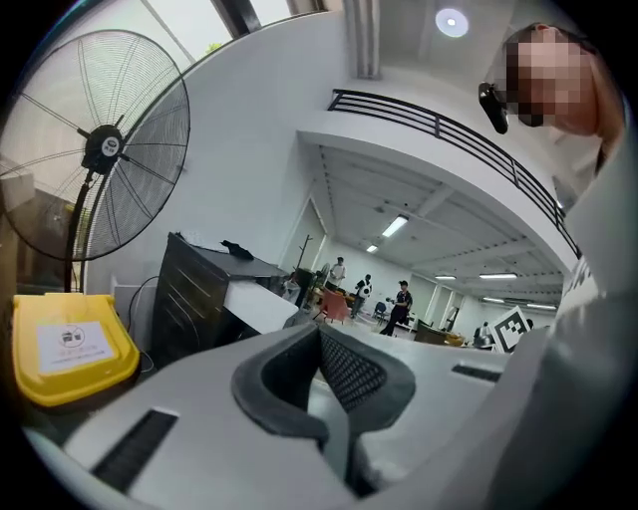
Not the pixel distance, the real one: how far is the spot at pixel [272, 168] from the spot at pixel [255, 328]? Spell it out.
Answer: One hundred sixty centimetres.
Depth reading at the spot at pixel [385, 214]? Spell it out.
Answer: Three hundred twenty centimetres.
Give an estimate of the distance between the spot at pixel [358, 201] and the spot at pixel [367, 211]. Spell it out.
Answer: Forty-two centimetres.
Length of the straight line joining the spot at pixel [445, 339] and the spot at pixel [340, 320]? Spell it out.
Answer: Three hundred sixteen centimetres.
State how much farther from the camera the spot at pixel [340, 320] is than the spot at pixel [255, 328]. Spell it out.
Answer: Two hundred eighty centimetres.
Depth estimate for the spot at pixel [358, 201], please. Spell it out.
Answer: Three hundred twenty-one centimetres.
